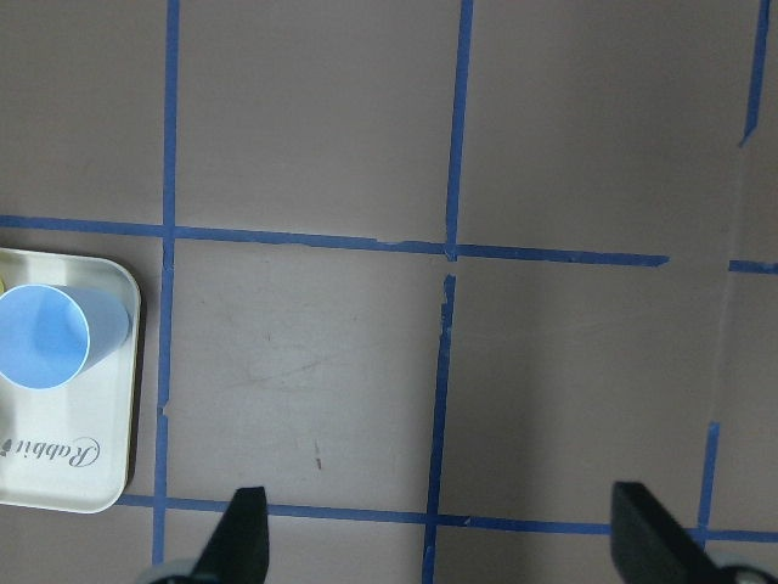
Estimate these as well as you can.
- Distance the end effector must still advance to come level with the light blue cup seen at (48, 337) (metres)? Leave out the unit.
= 0.298
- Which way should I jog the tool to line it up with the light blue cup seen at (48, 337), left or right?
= left
